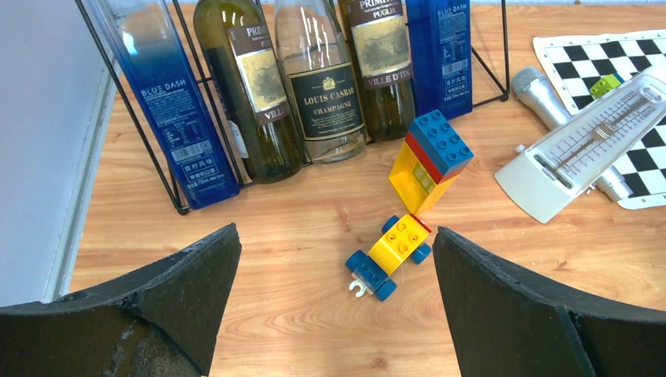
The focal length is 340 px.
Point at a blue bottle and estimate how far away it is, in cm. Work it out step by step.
Pixel: (135, 21)
Endpoints: (141, 107), (195, 80)
Apparent size = sqrt((195 - 141)^2 + (107 - 80)^2) = 60 px
Real size ≈ 5.9 cm
Depth = focal length * real size / apparent size = 340 * 5.9 / 60 = 33.4 cm
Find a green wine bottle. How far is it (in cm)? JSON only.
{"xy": [229, 23], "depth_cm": 34.1}
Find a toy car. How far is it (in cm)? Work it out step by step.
Pixel: (371, 266)
Endpoints: (359, 287), (423, 223)
Apparent size = sqrt((423 - 359)^2 + (287 - 223)^2) = 91 px
Real size ≈ 10.3 cm
Depth = focal length * real size / apparent size = 340 * 10.3 / 91 = 38.5 cm
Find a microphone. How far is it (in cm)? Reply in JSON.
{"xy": [532, 89], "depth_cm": 50.7}
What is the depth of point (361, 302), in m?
0.397
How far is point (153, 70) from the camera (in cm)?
32.4
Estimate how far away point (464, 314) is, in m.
0.114
